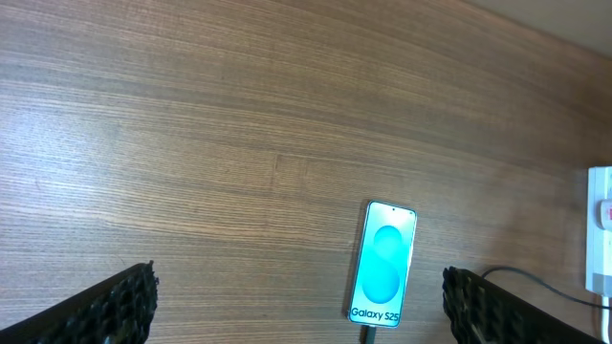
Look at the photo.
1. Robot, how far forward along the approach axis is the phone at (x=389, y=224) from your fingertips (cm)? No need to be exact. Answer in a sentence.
The axial distance from the jaws to the phone is 25 centimeters.
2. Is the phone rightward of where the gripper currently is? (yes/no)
Yes
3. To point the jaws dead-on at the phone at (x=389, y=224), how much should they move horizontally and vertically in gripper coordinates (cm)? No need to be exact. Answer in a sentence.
The sideways and vertical offset from the gripper's axis to the phone at (x=389, y=224) is 10 centimeters to the right and 16 centimeters down.
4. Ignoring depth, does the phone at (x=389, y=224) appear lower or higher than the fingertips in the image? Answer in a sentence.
The phone at (x=389, y=224) is higher in the image.
